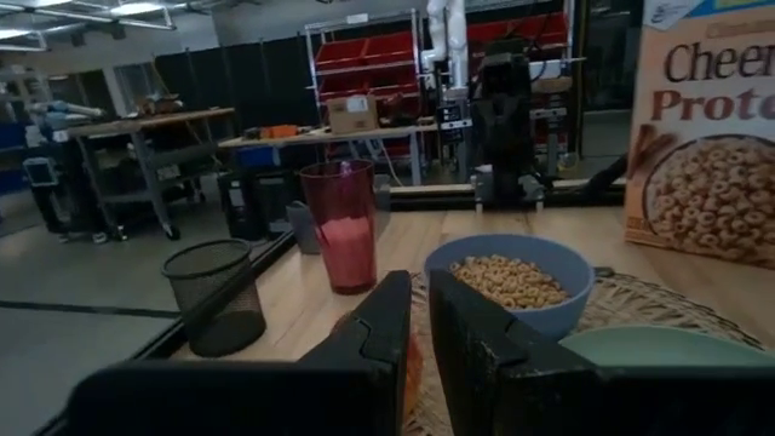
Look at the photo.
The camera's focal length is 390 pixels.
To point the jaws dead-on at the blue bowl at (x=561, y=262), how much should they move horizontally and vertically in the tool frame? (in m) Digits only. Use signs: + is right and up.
0.158, -0.114

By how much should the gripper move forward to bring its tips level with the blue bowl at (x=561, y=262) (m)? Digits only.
0.254

